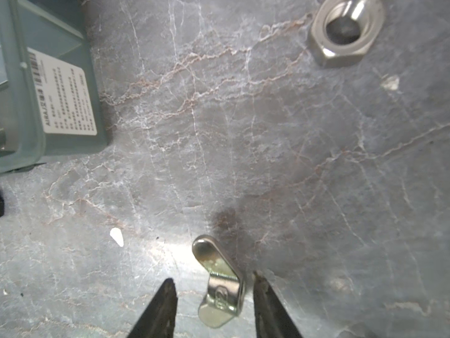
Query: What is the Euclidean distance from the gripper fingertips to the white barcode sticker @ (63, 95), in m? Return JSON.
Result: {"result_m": 0.111}
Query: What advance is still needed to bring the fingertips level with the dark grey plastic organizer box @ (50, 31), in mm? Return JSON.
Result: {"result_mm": 57}
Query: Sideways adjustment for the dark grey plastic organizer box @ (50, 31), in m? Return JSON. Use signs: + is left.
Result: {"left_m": 0.077}
